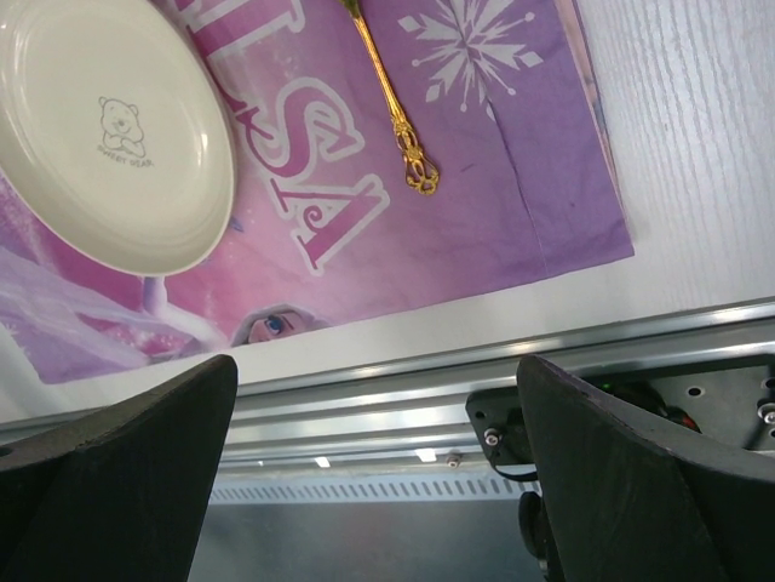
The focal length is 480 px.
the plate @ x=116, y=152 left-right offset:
186 mm left.
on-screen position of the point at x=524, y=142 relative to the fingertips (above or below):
Above.
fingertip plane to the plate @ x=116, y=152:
210 mm.
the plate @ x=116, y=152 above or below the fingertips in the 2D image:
Above.
